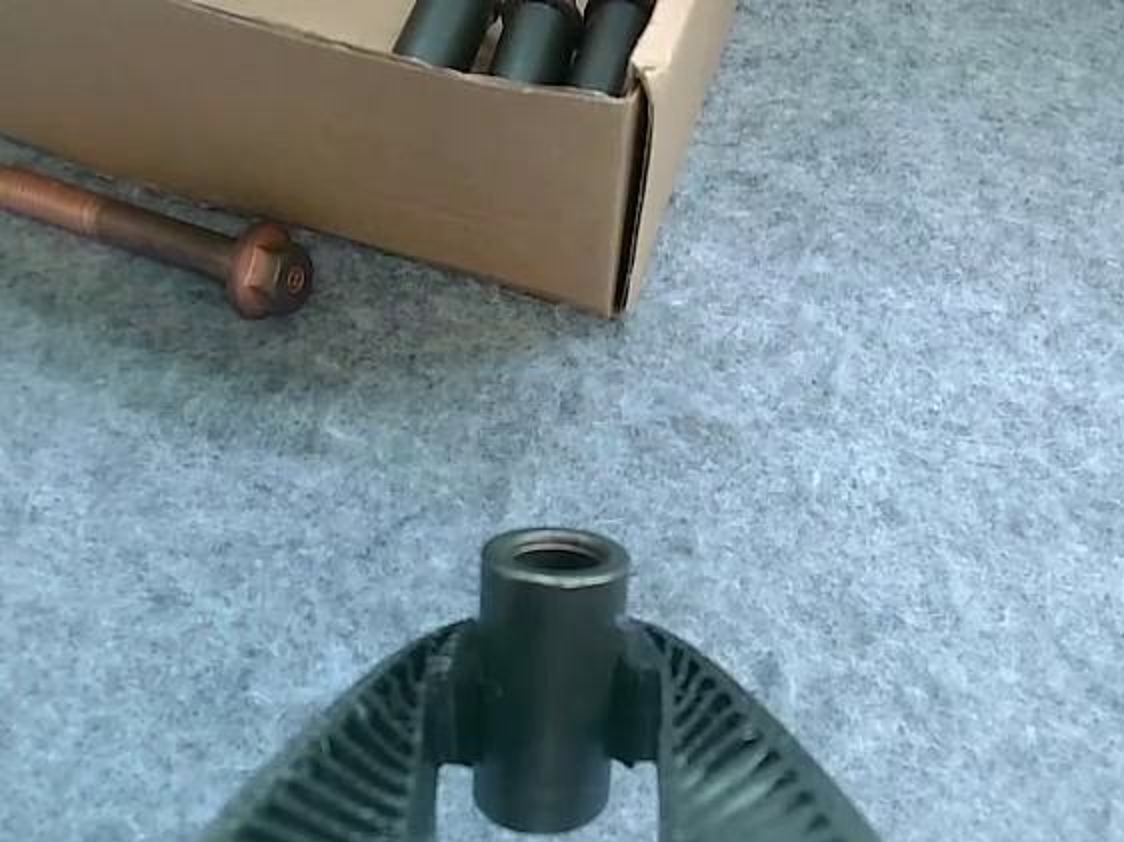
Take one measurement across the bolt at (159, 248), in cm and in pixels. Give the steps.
True size ≈ 6.1 cm
Edges: (45, 223), (311, 282)
Size in the image = √((311 - 45)² + (282 - 223)²) = 272 px
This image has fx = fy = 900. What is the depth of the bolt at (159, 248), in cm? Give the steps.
Distance from the camera = focal length × true size / size in the image = 900 × 6.1 / 272 = 20.2 cm
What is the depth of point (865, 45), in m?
0.252
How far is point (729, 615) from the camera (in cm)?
17.9
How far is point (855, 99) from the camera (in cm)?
24.3
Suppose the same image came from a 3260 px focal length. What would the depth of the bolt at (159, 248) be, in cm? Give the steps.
Distance from the camera = focal length × true size / size in the image = 3260 × 6.1 / 272 = 73.1 cm
